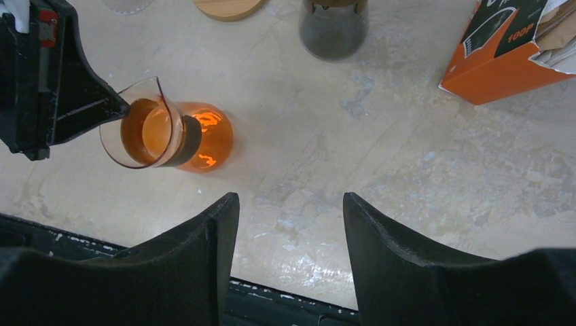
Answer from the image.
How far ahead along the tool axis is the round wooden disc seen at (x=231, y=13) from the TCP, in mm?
321 millimetres

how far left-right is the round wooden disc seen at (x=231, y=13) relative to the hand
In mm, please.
Left: 81 millimetres

